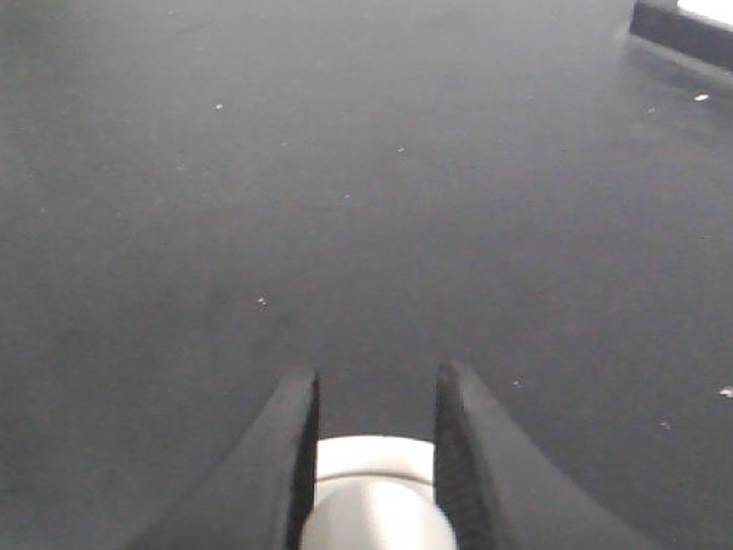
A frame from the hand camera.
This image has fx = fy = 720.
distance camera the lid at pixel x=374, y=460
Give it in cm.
17.2
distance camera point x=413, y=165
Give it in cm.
35.9
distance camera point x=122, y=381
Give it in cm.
25.7
